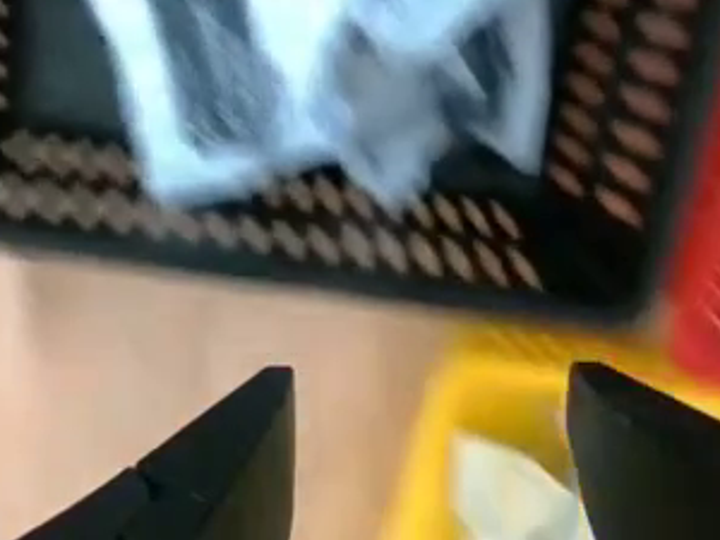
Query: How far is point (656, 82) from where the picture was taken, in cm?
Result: 14
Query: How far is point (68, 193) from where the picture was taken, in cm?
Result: 15
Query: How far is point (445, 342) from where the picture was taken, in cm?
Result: 20
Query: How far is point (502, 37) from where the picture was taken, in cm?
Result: 17
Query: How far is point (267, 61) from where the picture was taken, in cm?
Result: 15
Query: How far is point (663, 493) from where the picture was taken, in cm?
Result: 8
